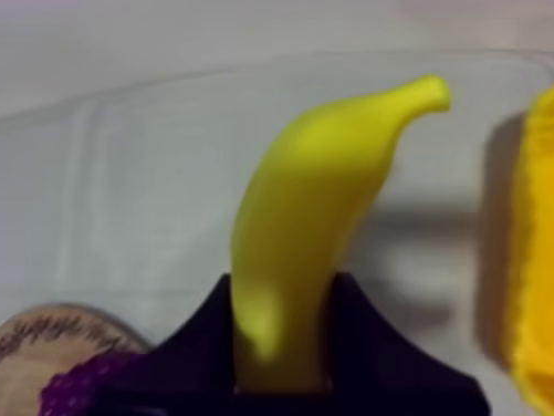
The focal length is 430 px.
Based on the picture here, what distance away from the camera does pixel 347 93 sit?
0.358 metres

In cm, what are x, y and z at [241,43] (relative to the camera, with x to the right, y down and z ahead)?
(-3.3, -15.0, 37.2)

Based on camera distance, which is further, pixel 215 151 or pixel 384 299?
pixel 215 151

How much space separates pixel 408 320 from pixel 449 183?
11.2 cm

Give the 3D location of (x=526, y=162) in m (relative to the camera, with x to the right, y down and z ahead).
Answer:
(0.151, -0.028, 0.229)

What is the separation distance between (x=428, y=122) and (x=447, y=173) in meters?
0.047

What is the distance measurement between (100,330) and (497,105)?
0.389 m

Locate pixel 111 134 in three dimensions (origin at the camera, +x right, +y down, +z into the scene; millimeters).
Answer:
(-162, -71, 393)

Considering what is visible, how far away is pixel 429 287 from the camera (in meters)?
0.301

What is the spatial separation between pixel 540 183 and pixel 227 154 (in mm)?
262

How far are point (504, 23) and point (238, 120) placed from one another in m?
0.257

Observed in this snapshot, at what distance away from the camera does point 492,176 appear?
31.5cm

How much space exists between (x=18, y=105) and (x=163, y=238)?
262 millimetres

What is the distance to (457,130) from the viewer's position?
1.086 ft

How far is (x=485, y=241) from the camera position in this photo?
30.2 centimetres

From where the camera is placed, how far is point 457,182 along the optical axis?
31.9cm

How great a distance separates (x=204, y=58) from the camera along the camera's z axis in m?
0.385

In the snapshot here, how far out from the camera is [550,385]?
0.244m

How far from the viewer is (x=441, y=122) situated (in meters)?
0.335

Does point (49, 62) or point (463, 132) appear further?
point (49, 62)

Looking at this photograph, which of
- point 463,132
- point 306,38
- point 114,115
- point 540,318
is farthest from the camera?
point 114,115

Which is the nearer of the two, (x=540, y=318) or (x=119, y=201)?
(x=540, y=318)

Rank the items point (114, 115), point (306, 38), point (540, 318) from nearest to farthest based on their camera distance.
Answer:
point (540, 318) < point (306, 38) < point (114, 115)
